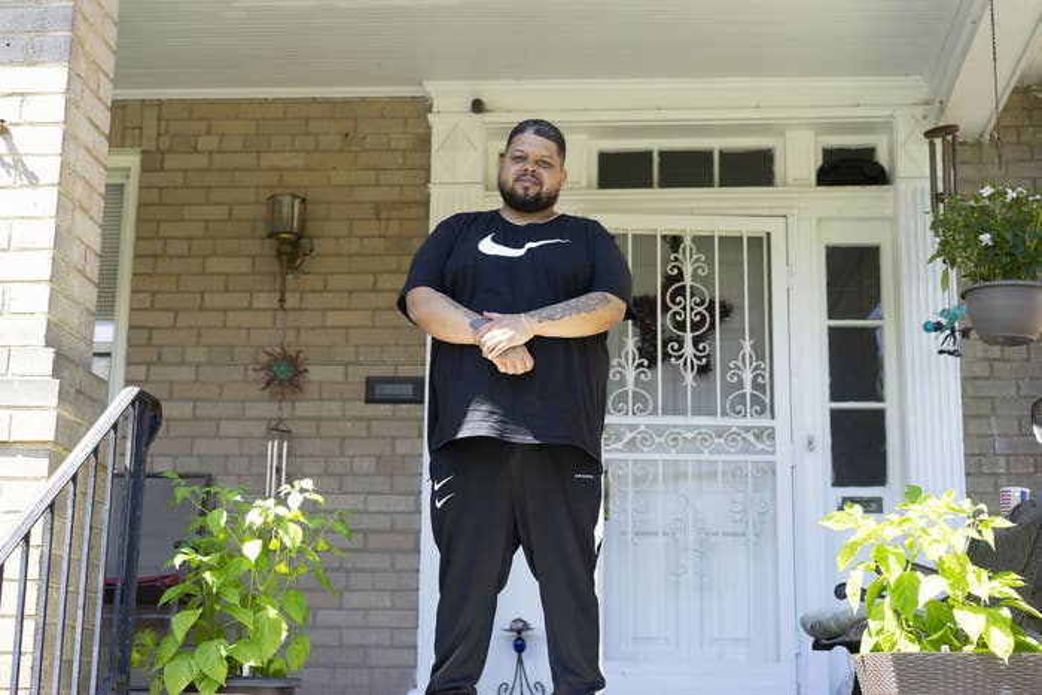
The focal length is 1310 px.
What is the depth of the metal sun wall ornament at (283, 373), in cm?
546.5
